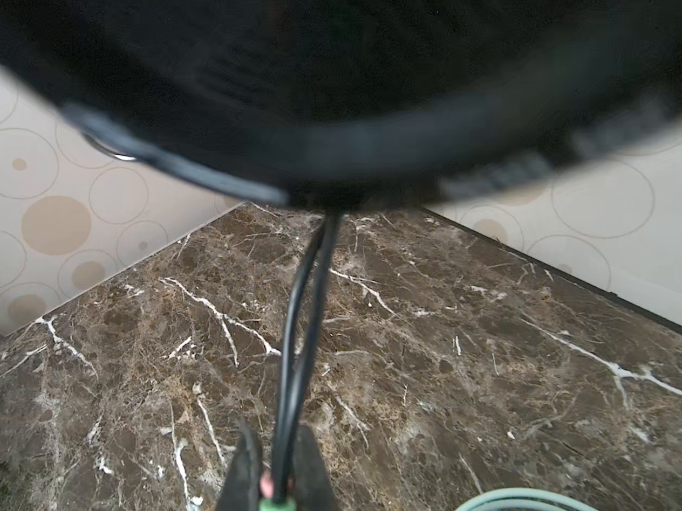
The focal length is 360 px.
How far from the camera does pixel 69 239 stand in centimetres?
56.9

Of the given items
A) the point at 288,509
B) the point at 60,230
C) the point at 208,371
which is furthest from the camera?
the point at 60,230

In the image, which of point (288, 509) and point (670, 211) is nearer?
point (288, 509)

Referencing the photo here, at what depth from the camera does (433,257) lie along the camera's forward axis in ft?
1.966

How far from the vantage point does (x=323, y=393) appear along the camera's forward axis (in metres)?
0.440

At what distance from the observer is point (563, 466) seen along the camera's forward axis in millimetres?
393

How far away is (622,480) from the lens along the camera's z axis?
15.23 inches

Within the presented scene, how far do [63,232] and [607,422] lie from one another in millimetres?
776

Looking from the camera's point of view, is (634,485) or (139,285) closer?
(634,485)

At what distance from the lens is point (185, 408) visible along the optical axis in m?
0.424

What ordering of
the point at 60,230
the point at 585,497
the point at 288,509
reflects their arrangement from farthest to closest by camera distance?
the point at 60,230
the point at 585,497
the point at 288,509

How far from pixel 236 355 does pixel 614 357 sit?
1.452ft

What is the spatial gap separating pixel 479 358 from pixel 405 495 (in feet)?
0.577

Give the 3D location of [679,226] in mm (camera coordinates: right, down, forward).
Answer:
(376, -33, 488)

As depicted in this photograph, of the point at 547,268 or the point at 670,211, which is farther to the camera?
the point at 547,268

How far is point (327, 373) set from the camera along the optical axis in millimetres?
458

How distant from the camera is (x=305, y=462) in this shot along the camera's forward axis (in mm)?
80

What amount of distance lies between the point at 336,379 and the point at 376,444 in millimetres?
80

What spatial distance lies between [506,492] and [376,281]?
0.936 ft

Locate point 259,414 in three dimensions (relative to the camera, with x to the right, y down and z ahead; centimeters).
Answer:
(-9.8, 17.3, 42.1)

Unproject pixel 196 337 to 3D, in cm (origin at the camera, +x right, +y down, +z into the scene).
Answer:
(-20.8, 11.0, 49.5)

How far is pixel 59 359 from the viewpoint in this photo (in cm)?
47.1

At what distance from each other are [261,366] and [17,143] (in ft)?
1.566
